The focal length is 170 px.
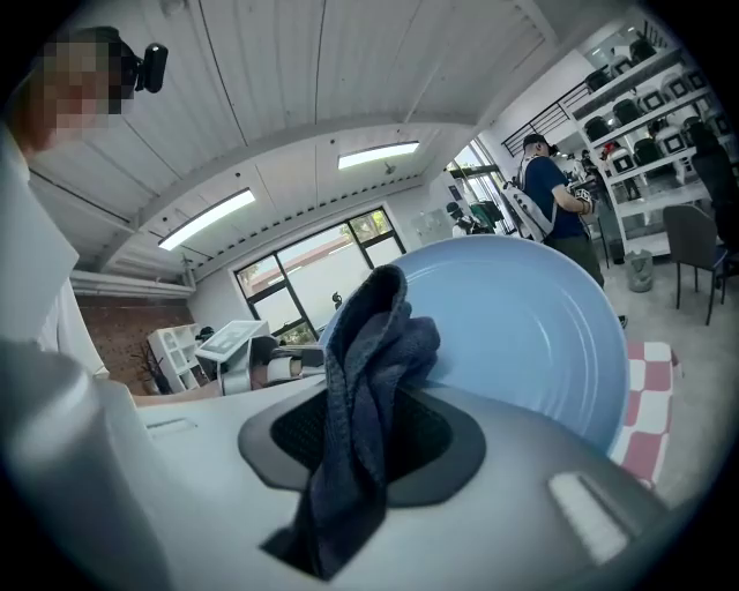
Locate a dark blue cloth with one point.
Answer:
(366, 371)

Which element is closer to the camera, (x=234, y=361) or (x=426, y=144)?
(x=234, y=361)

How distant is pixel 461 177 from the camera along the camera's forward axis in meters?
4.361

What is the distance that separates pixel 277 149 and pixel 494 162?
7.143 metres

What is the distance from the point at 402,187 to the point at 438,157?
3.406ft

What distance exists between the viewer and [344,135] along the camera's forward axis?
5.157 ft

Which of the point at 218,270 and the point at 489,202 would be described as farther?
the point at 489,202

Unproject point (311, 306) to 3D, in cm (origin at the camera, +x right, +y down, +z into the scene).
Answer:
(-108.7, 33.8, 346.7)

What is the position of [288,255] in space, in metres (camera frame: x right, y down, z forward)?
(-1.583, -0.709, 3.423)

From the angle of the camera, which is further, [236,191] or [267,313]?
[267,313]

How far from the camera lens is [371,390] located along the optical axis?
0.273ft

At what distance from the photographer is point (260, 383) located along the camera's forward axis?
122 millimetres

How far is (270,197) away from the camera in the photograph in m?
2.282

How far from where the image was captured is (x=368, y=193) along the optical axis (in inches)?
138.36

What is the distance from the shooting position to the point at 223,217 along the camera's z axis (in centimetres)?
202.7

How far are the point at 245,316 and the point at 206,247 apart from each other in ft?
4.777

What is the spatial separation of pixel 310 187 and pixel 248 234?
1.466 metres

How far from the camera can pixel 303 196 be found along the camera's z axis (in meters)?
2.694
